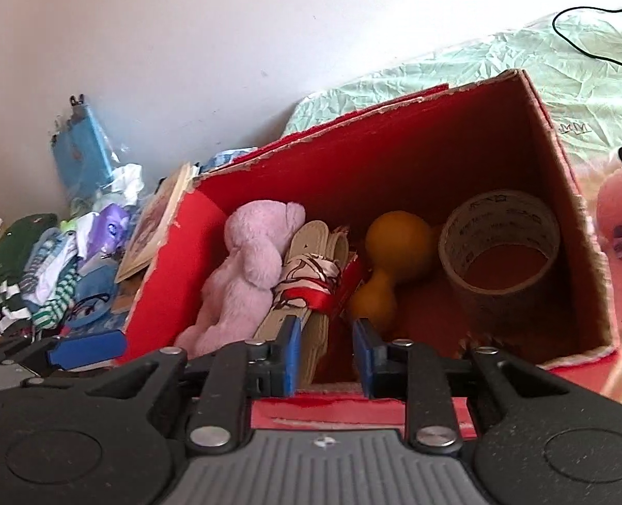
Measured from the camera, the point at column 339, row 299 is 0.277 meters away.
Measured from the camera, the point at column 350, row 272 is 0.294 meters away.
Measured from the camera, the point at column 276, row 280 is 0.272 meters away.
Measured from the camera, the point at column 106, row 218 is 0.747 meters away.
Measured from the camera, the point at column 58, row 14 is 0.546 meters away.
